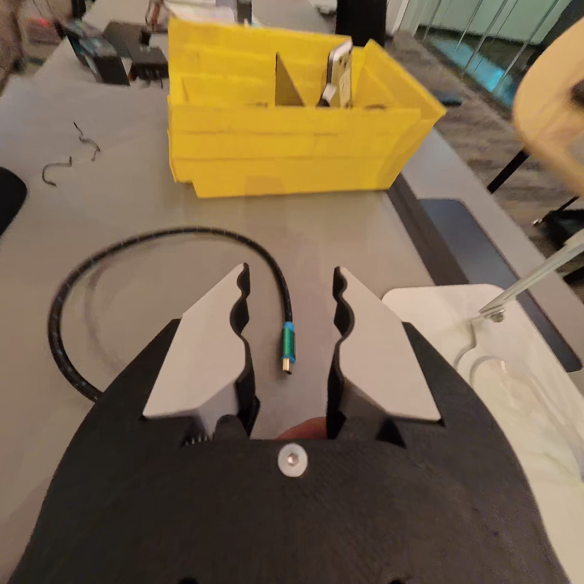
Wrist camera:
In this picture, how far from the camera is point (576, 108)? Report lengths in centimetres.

12.4

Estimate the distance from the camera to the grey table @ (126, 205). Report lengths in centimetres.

27.4

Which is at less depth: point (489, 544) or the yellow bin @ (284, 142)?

point (489, 544)

